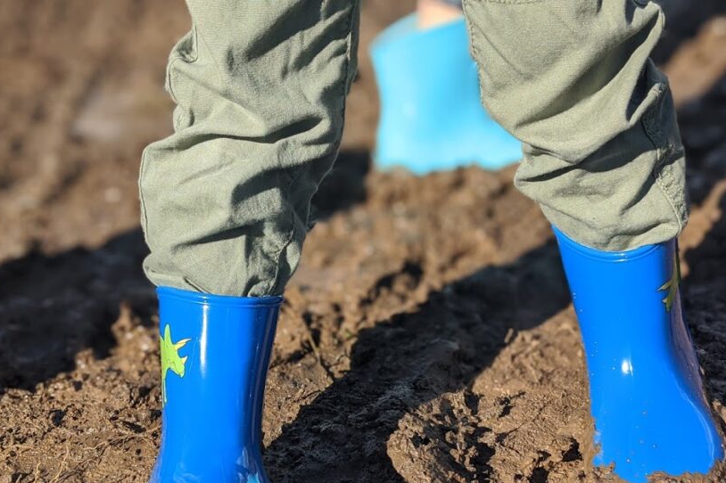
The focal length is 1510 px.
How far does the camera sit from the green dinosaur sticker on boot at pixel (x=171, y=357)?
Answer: 51.3in
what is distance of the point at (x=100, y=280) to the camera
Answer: 75.6in
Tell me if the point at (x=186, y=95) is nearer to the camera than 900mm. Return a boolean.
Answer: False
